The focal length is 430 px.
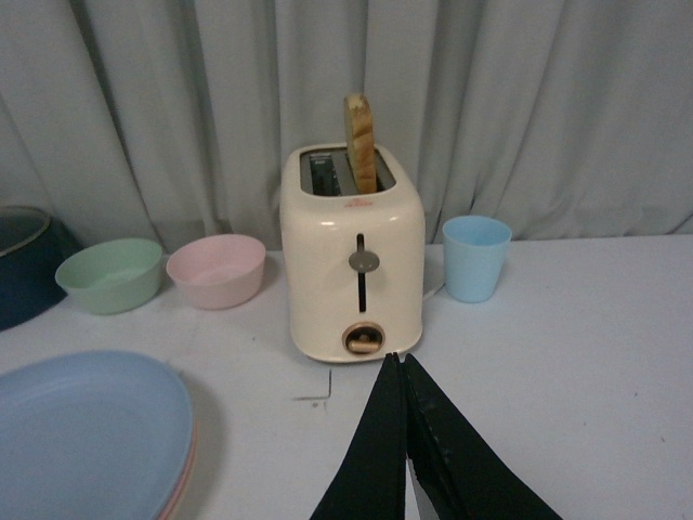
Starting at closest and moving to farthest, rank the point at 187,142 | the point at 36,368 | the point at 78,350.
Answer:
the point at 36,368 → the point at 78,350 → the point at 187,142

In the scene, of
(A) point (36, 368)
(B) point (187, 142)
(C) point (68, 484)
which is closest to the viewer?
(C) point (68, 484)

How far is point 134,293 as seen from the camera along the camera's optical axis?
0.509 meters

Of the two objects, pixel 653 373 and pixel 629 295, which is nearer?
pixel 653 373

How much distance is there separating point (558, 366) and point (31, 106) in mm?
627

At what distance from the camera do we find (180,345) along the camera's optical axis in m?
0.464

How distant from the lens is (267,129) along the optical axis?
511 millimetres

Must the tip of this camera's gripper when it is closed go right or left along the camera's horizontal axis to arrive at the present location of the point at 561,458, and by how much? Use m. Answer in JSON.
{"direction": "right", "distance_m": 0.161}

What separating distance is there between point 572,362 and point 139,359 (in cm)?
41.7

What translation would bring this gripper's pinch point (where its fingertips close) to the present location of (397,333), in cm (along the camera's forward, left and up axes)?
(30.6, -4.0, -4.1)

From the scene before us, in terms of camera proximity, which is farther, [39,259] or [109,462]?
[39,259]

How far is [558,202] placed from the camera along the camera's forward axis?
590 mm

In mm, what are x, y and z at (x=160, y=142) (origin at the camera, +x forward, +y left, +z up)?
(522, 227, 150)

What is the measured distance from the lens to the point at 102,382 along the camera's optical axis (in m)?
0.400

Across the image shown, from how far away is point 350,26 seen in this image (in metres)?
0.458

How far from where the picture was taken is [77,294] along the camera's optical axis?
489mm

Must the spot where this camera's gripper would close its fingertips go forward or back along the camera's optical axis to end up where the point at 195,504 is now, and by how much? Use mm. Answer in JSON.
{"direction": "forward", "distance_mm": 210}

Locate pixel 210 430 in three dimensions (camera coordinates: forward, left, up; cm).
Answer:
(36.5, 11.6, -14.1)

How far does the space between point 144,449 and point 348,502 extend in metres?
0.346

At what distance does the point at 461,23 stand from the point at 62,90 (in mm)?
444

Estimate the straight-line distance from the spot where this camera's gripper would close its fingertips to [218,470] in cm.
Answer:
29.0

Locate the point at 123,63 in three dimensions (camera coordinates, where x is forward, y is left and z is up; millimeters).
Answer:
(469, 245, 222)

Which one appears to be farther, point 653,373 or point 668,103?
point 668,103

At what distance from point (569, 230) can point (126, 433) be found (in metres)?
0.605

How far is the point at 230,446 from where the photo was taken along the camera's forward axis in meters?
0.350

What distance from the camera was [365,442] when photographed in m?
0.071

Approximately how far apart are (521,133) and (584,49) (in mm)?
107
